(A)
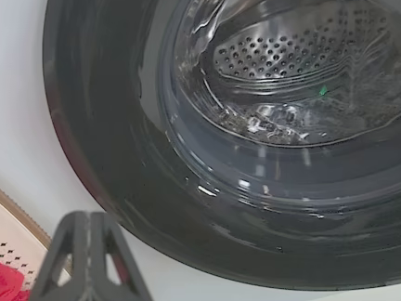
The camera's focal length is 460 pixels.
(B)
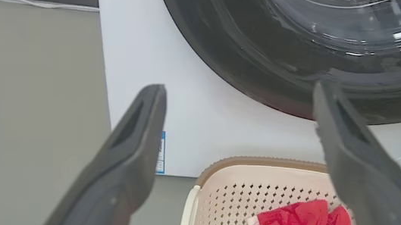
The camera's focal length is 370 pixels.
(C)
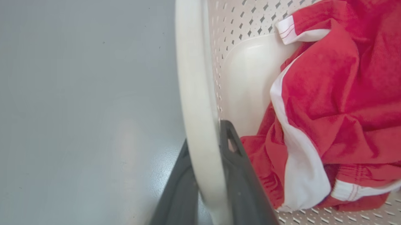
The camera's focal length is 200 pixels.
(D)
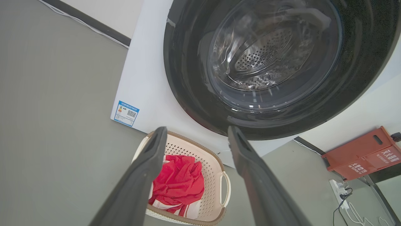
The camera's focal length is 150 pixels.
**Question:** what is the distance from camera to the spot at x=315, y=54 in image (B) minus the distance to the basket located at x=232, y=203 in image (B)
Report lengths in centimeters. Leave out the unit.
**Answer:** -14.8

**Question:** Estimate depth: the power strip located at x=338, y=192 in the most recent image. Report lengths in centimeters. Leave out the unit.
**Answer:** 123.6

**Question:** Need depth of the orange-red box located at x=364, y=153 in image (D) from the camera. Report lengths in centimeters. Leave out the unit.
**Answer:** 126.6

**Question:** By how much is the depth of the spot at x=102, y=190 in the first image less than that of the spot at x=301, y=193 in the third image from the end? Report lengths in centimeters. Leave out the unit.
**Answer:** 9.4

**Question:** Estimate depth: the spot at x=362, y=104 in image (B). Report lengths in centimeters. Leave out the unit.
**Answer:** 45.4

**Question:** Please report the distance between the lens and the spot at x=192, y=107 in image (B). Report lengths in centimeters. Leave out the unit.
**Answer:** 53.0

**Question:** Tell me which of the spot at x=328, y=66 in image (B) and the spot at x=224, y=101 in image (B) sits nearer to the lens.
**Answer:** spot at x=328, y=66 in image (B)

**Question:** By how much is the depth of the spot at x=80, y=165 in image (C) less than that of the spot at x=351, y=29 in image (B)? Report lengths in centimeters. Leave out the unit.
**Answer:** 5.6

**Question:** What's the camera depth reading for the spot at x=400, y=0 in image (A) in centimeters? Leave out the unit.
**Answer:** 42.8

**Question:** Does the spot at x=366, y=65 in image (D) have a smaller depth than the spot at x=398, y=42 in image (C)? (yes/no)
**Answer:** No.

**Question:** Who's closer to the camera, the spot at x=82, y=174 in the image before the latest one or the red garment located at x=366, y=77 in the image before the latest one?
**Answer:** red garment located at x=366, y=77 in the image before the latest one

